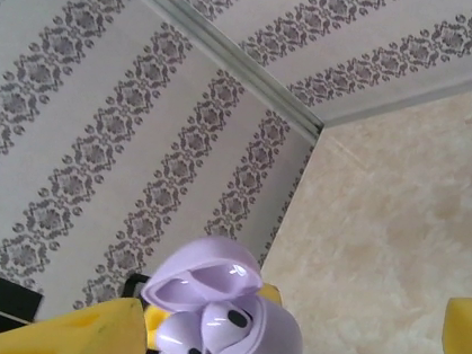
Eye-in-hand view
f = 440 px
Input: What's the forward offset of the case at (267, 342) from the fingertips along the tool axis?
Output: 0.021 m
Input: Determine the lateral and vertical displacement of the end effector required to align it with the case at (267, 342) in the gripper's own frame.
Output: left 0.008 m, down 0.031 m
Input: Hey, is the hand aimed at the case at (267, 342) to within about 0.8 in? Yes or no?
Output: no
